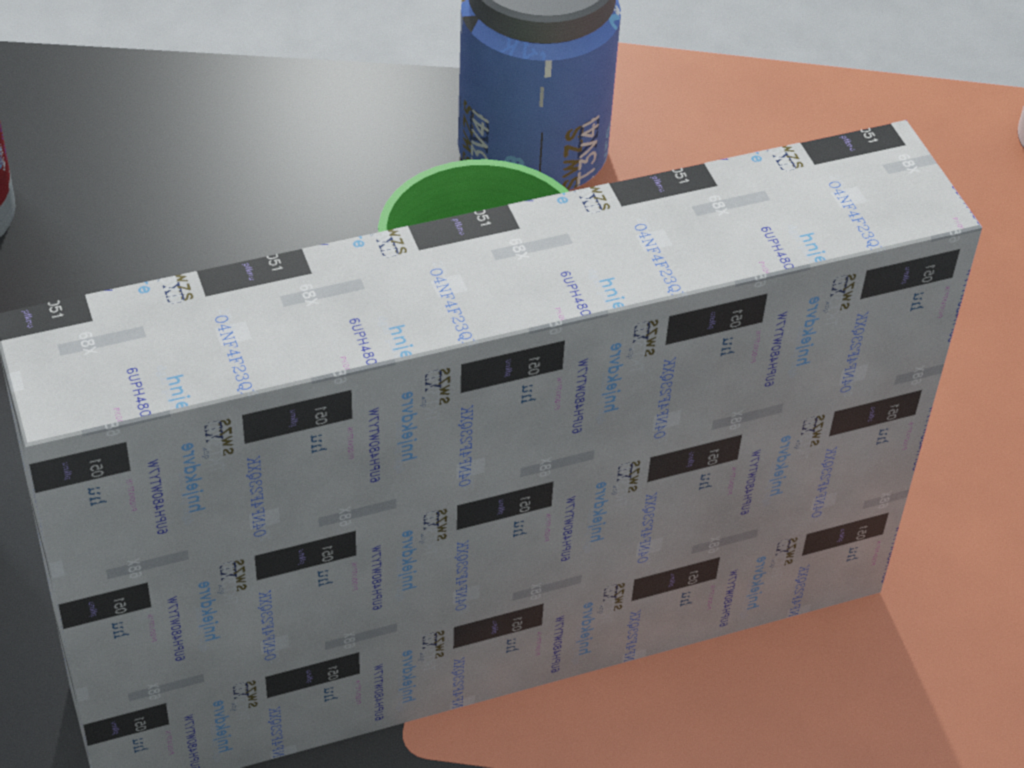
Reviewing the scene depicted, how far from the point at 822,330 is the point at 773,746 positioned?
0.17 m

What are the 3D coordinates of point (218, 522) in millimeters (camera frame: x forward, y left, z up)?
(644, 90, -42)

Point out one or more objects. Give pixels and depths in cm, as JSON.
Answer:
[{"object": "box", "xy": [483, 445], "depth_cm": 66.1}]

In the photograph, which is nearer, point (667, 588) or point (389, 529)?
point (389, 529)

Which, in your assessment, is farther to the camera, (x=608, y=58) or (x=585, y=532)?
(x=608, y=58)

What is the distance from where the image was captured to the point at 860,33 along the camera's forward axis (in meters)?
2.01

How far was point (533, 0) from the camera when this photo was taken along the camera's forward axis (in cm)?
88.2

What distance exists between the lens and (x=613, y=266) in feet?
2.12

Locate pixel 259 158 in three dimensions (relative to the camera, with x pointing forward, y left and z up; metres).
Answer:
(0.963, 0.115, 0.103)

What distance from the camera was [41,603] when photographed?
0.79m

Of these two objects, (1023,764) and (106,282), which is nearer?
(1023,764)

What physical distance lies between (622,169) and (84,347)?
401 millimetres

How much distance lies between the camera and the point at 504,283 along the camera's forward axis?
25.21 inches

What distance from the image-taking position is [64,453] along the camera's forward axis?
0.60 meters

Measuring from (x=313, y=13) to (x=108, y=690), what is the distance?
138.6 centimetres

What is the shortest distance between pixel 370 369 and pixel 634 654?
21.3 centimetres

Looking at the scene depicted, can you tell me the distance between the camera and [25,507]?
823mm

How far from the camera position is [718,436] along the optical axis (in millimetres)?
699
